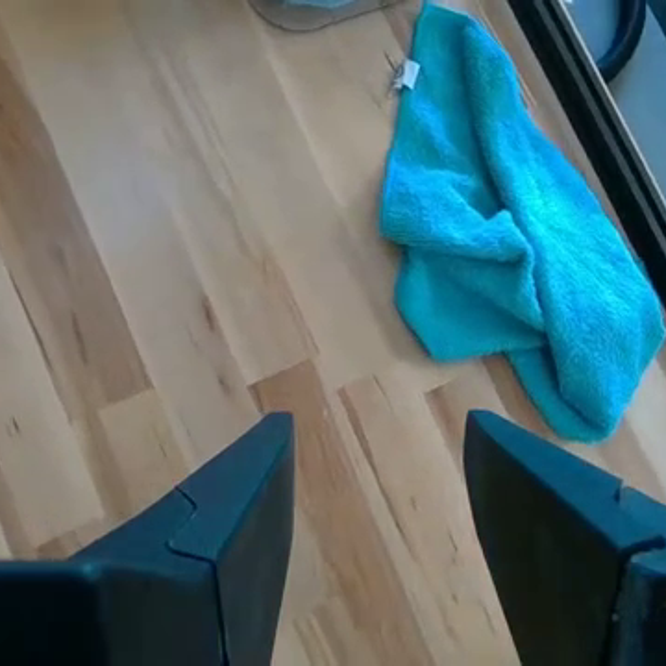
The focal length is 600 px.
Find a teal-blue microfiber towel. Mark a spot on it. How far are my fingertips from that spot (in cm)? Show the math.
Where the fingertips would meet: at (389, 435), depth ≈ 10.9 cm
Teal-blue microfiber towel: at (524, 285), depth ≈ 33.3 cm
Forward = object depth - fingertip depth = 33.3 - 10.9 = 22.4 cm
Right of the fingertips ≈ 9.7 cm
Down from the fingertips ≈ -4.5 cm
Distance = √(forward² + right² + down²) = √(22.4² + 9.7² + (-4.5)²) = 24.8 cm
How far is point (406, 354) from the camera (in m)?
0.35
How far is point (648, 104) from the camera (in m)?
1.59
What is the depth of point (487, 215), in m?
0.36
